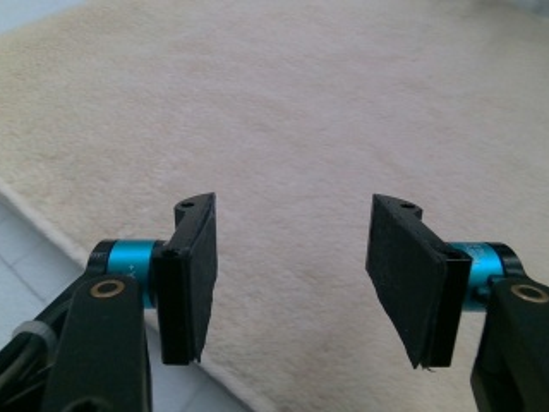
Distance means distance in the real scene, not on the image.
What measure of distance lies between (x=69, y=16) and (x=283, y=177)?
0.186m

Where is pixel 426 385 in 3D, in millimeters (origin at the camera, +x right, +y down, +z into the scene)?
(56, 66, 139)

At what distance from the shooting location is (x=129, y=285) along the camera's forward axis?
0.220 ft

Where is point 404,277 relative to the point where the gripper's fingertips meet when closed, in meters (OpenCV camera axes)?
(0.025, 0.009, -0.028)

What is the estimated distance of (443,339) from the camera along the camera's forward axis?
7.4 centimetres

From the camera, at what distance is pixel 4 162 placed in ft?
0.589

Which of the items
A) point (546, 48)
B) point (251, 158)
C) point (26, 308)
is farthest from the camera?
point (546, 48)

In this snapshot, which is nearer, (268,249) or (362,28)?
(268,249)

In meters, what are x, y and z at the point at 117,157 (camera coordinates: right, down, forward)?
(-0.082, -0.026, 0.191)

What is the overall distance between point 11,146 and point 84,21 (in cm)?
10.8

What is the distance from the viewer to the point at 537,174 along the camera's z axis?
210 millimetres

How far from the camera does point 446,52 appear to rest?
0.914 feet

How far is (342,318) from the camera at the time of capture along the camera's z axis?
151 mm

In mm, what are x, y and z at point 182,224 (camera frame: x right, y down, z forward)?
(-21, 4, 83)

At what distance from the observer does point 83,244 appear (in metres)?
0.160

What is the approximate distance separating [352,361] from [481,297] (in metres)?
0.077

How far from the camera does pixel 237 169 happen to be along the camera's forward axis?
19.4cm

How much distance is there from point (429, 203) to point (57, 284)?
0.176 m

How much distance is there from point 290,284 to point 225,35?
0.627ft

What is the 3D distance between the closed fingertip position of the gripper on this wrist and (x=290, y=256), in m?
0.054

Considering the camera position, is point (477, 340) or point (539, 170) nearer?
point (477, 340)

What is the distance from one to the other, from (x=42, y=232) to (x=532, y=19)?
0.397 m

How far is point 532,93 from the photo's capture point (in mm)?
257

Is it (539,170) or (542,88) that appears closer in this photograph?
(539,170)

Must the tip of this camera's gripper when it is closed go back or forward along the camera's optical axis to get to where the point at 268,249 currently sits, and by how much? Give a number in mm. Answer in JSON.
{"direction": "forward", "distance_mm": 53}

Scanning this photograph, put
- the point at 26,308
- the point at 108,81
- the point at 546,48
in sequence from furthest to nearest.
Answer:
the point at 546,48, the point at 108,81, the point at 26,308

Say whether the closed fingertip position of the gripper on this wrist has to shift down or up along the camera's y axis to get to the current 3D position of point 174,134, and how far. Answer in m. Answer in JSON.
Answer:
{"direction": "up", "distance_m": 0.047}
